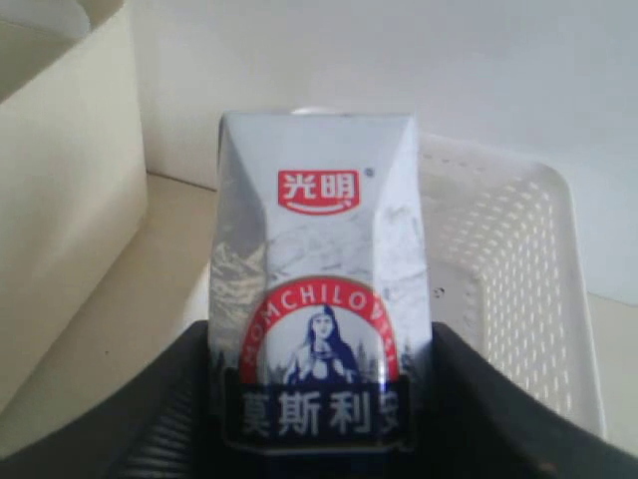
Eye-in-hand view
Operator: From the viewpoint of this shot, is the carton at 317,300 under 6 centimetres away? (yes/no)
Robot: no
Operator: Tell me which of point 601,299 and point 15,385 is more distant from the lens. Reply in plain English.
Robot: Point 601,299 is deeper.
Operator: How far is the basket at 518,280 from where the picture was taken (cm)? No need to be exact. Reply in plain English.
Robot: Depth: 25 centimetres.
